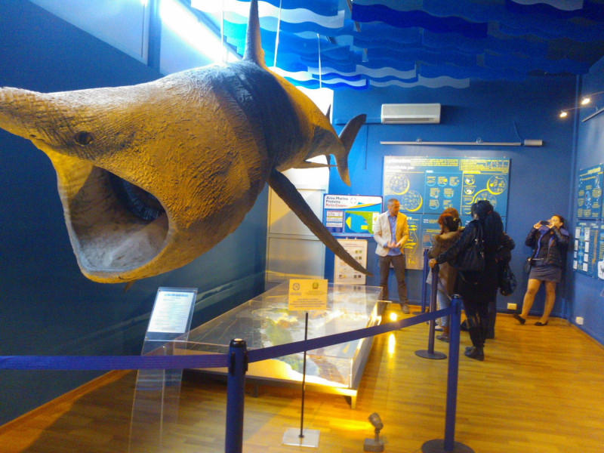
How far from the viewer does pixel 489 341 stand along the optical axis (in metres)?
5.30

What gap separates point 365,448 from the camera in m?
2.78

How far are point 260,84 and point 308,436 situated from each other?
2606 mm

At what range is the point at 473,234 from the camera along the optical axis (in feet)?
14.0

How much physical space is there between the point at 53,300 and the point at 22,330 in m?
0.29

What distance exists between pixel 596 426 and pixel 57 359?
3856mm

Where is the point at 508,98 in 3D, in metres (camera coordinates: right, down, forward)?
(3.48, -2.16, 6.80)

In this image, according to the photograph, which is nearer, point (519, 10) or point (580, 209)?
point (519, 10)

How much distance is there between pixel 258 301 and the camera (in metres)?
5.08

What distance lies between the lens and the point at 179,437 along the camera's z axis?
2.76m

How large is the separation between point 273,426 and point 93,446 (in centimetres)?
121

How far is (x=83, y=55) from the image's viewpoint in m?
3.16

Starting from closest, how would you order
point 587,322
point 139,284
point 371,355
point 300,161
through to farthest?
point 300,161, point 139,284, point 371,355, point 587,322

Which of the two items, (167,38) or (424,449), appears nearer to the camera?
(424,449)

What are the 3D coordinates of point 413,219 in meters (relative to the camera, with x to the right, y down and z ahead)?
(1.98, -0.13, 7.19)

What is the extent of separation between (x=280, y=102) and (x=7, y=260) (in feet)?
8.14

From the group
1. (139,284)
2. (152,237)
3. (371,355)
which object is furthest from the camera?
(371,355)

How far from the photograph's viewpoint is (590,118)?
5895 mm

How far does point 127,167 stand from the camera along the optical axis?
0.71 metres

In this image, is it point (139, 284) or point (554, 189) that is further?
point (554, 189)

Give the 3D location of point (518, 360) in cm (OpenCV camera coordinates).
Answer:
(248, 154, 462)

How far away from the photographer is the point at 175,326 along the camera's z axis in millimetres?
2570

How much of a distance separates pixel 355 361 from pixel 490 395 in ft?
4.26
